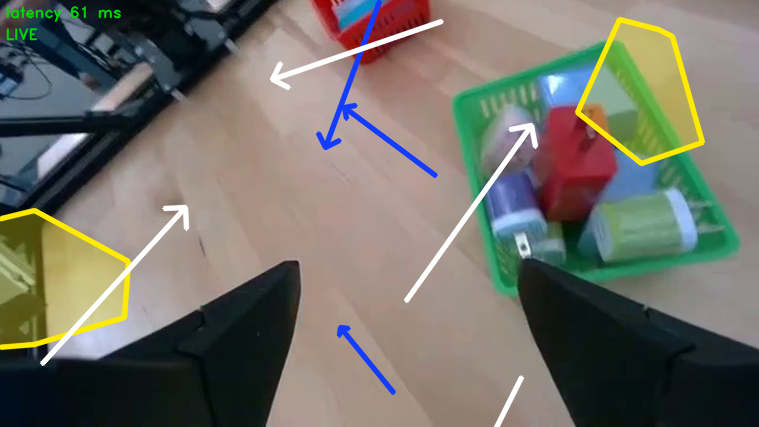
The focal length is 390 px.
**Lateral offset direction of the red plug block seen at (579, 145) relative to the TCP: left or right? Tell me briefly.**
My answer: right.

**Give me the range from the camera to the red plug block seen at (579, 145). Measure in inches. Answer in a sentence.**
It's about 7.7 inches away.

